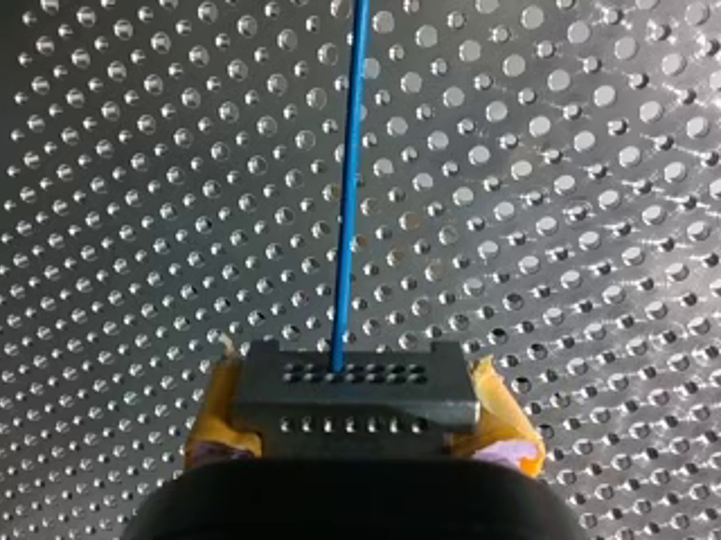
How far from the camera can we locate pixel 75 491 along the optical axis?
43.2 centimetres

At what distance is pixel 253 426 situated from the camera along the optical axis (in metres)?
0.120

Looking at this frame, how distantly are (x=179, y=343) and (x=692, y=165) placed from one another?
0.890ft

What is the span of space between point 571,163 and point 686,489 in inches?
6.93

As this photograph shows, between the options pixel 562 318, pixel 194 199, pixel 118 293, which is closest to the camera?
pixel 562 318

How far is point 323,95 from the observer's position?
1.041 ft

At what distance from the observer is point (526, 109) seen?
11.84 inches

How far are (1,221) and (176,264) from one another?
106 millimetres

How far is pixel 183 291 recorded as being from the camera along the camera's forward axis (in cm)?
36.9

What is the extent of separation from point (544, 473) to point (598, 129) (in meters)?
0.177

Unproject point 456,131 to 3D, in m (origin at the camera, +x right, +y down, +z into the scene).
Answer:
(0.043, -0.063, 0.310)

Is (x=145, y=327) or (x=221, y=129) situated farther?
(x=145, y=327)

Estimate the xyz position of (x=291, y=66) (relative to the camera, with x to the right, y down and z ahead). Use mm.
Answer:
(-32, -94, 316)

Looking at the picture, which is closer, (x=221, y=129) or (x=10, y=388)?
(x=221, y=129)

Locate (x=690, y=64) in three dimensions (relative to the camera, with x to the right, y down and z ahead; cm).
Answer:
(13.4, -8.4, 28.2)

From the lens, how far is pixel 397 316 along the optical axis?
34.8 centimetres

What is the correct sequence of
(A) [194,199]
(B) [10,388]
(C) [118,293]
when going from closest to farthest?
(A) [194,199]
(C) [118,293]
(B) [10,388]

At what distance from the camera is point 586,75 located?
0.958 feet

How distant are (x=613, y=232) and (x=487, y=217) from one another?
0.184 feet

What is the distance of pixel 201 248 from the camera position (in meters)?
0.356

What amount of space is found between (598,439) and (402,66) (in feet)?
0.679

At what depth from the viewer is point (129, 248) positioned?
1.199 ft

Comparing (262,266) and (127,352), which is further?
(127,352)
